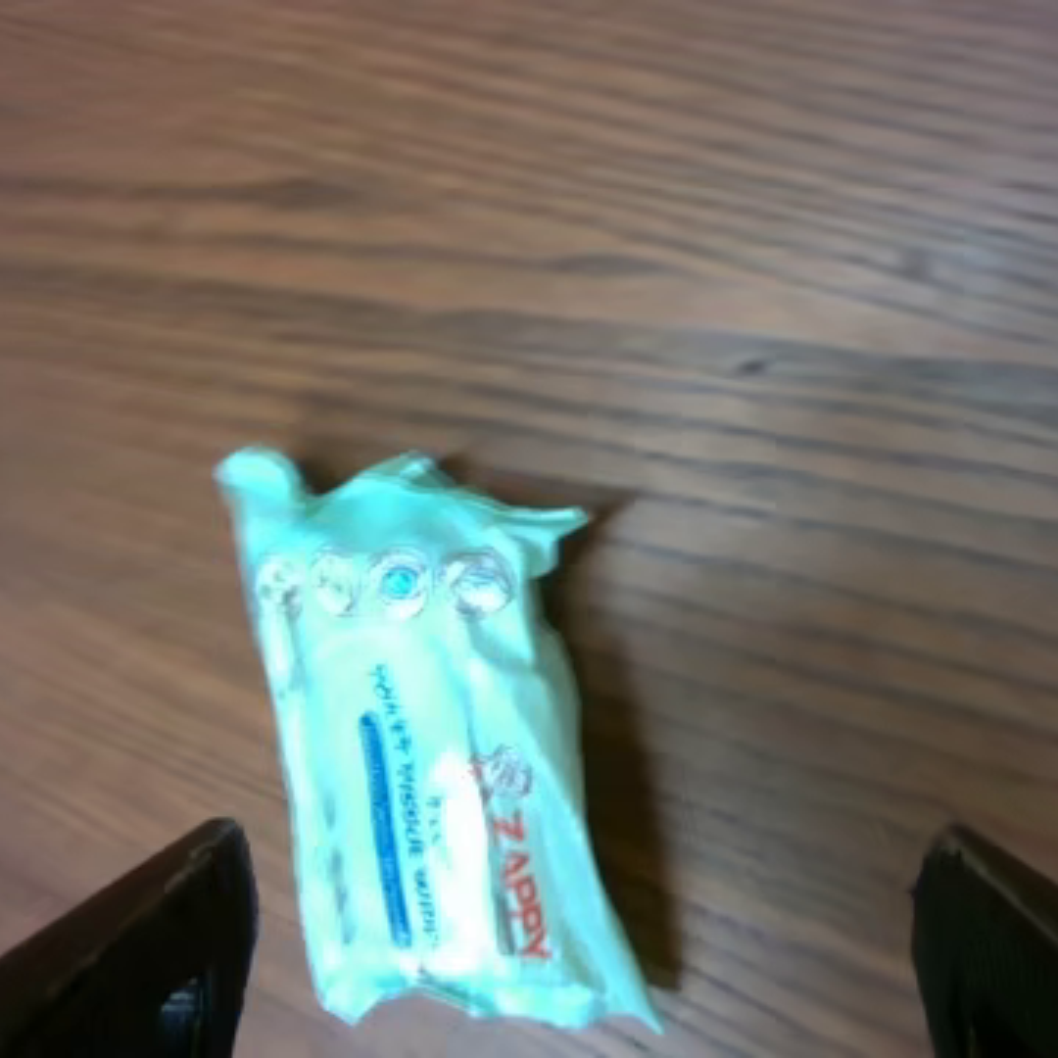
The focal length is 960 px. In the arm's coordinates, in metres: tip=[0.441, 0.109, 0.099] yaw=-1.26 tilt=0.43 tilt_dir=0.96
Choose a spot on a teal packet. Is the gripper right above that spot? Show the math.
Teal packet: pixel (454, 900)
Where the gripper would land: (719, 654)
Error right in the image ≈ -0.045 m
Error up in the image ≈ -0.044 m
Image right, in the arm's axes = (cos(yaw), sin(yaw)) = (cos(-1.26), sin(-1.26)) = (0.306, -0.952)
Image up, in the arm's axes = (-sin(yaw), cos(yaw)) = (0.952, 0.306)
Move = error right · image right + error up · image up = -0.045 · (0.306, -0.952) + (-0.044) · (0.952, 0.306) = (-0.056, 0.029) m
Goal = tip + move = (0.441, 0.109) + (-0.056, 0.029) = (0.385, 0.138) m
Distance to move = √((-0.056)² + 0.029²) = 0.063 m
Lined up (within 0.02 m)? 0.063 ≥ 0.02, so no
